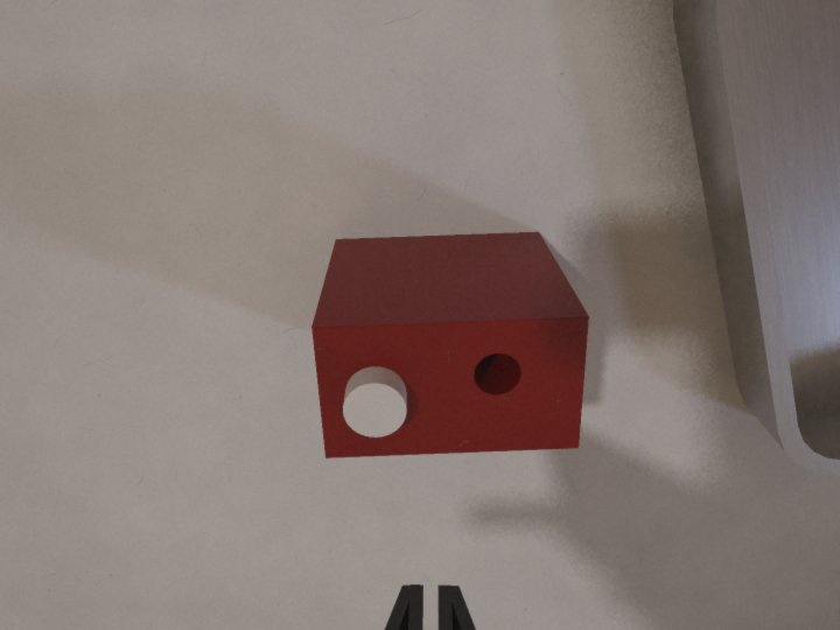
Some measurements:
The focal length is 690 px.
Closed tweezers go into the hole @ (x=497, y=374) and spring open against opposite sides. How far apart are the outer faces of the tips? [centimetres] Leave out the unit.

1.3

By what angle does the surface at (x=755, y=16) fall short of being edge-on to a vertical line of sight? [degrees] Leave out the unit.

90

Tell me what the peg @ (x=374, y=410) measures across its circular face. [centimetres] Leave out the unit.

1.6

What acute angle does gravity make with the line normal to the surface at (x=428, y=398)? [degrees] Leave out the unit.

0

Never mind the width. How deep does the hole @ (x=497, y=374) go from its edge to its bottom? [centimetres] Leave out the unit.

2.1

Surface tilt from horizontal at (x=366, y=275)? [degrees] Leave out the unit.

90

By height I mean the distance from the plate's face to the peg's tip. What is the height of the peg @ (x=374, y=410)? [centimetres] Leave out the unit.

0.9

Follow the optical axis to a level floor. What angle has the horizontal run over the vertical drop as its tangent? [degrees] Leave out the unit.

25

